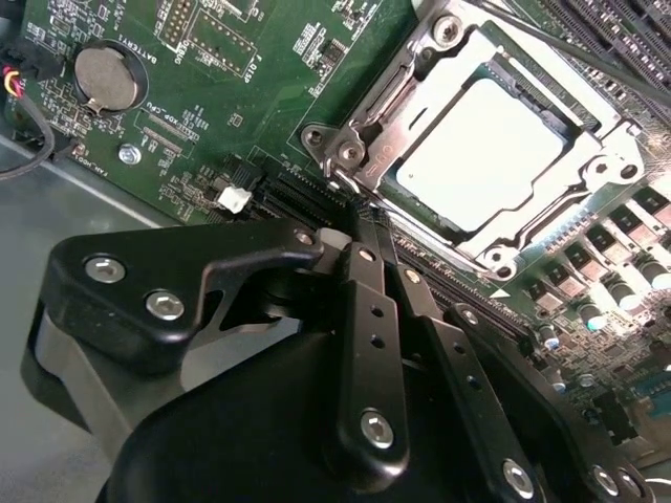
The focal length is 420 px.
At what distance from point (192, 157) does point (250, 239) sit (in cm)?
7.0

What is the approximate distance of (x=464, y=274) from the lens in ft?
0.567

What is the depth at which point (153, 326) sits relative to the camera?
0.218ft

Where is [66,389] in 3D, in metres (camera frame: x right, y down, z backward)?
(-0.049, 0.026, -0.076)

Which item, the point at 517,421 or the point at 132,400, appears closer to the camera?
the point at 132,400

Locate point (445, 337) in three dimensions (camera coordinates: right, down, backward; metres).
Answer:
(0.026, 0.020, -0.095)

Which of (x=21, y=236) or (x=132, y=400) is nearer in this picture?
(x=132, y=400)

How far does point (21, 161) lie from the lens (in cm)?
14.5

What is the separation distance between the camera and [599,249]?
15.6 centimetres

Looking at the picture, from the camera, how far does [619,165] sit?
138 millimetres

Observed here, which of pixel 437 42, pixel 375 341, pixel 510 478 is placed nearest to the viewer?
pixel 510 478

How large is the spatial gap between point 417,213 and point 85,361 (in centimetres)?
12.0

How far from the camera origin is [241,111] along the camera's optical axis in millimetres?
142

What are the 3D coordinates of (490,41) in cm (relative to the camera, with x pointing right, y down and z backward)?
(4.5, -6.0, -11.8)

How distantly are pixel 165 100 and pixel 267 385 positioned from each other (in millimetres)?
112

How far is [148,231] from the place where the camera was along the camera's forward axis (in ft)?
0.280

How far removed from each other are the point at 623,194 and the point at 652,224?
18mm

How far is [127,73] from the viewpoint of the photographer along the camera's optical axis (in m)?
0.132

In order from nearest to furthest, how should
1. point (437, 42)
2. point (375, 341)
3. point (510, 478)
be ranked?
point (510, 478)
point (375, 341)
point (437, 42)

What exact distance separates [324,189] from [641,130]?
0.106 meters

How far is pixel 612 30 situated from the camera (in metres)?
0.118

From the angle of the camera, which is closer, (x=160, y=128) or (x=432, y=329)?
(x=432, y=329)

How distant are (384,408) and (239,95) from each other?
0.112 metres
